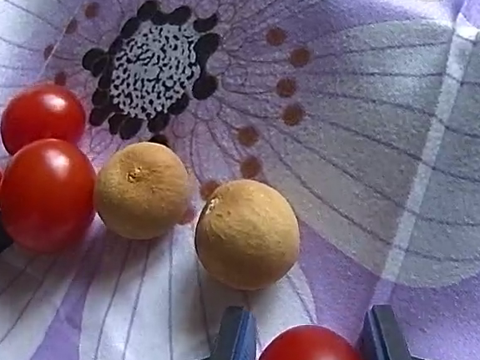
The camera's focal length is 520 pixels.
Would moving the gripper leftward in the image take it from the tomato at column 45, row 198 toward the fruit at column 250, row 224?
Answer: No.
From the camera's view, which of left or right makes the statement 'the tomato at column 45, row 198 lies to the ___ of the fruit at column 250, row 224' untrue?
Answer: Right.
